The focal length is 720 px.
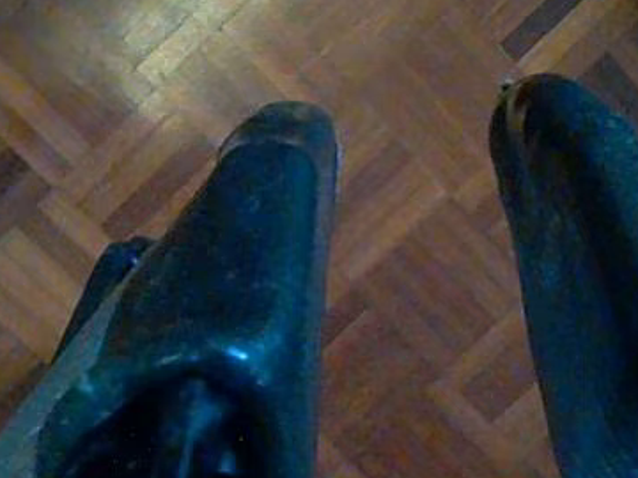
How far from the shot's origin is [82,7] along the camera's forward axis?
63.1 centimetres

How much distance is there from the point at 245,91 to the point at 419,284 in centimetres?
24.4

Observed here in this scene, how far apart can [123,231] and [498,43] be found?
0.39m

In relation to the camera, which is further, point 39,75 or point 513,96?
point 39,75

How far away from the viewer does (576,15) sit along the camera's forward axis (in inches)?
24.90

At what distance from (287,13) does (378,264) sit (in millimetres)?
247

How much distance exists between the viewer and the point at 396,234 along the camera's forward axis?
675 mm

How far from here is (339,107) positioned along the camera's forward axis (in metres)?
0.65

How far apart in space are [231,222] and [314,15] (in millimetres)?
601

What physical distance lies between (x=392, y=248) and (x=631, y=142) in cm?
60.8

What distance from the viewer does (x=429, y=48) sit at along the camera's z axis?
638 mm

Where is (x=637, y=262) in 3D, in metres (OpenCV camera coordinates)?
(0.027, 0.002, 0.058)

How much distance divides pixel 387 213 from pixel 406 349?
0.14 metres

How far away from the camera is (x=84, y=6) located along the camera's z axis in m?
0.63

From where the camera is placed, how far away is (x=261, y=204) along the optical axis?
66mm

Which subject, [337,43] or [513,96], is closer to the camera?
[513,96]

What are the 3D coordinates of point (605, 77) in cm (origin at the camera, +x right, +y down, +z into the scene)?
(27.2, -15.4, 64.4)

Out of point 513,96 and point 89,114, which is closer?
point 513,96

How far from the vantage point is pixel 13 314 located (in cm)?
68.2

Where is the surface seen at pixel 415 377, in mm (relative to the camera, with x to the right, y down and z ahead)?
(95, 138, 701)

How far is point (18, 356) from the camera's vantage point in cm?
68.9
